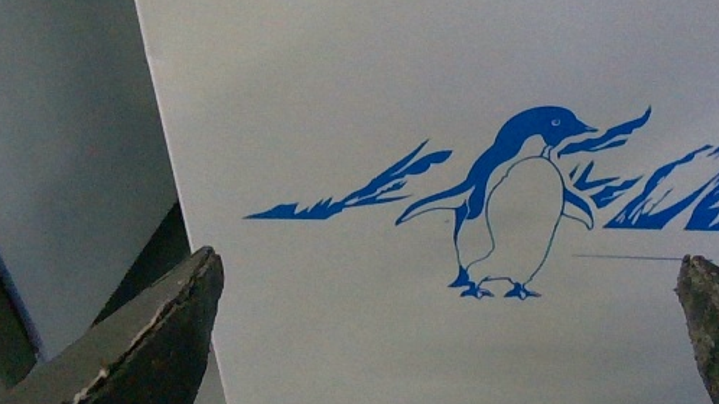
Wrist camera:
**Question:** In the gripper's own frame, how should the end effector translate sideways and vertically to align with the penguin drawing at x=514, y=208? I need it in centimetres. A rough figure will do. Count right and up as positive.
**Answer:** [5, -9]

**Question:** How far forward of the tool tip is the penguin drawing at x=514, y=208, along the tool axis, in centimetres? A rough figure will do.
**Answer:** 15

